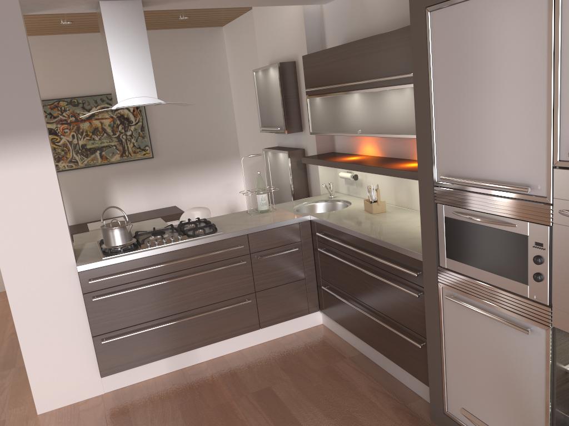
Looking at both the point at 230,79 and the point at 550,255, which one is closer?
the point at 550,255

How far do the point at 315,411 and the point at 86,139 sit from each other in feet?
13.9

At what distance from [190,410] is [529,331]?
197 centimetres

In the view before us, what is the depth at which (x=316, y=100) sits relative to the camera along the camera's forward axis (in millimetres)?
3675

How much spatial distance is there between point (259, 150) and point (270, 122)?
4.18 feet

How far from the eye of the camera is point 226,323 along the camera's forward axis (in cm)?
343

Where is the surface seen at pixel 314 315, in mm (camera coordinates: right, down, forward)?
(235, 795, 3819)

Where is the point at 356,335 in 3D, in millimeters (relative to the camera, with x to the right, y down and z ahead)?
(479, 816, 3282)

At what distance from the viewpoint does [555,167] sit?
1.69 metres

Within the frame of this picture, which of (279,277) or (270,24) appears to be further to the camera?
(270,24)

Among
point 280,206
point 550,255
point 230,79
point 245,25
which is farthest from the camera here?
point 230,79

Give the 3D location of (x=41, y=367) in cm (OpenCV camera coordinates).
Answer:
(-150, 96, 305)

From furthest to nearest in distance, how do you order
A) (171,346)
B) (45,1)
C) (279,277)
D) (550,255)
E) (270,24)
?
(270,24)
(279,277)
(171,346)
(45,1)
(550,255)

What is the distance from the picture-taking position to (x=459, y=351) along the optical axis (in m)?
2.31

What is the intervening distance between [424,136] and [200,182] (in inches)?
173

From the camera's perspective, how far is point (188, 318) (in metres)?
3.28

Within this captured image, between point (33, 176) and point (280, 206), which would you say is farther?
point (280, 206)

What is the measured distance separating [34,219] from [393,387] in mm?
2343

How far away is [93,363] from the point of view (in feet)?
10.4

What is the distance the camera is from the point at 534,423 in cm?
198

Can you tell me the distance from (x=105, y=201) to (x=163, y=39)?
6.67ft

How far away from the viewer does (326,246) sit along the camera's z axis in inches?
135

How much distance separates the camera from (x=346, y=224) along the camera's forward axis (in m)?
3.21
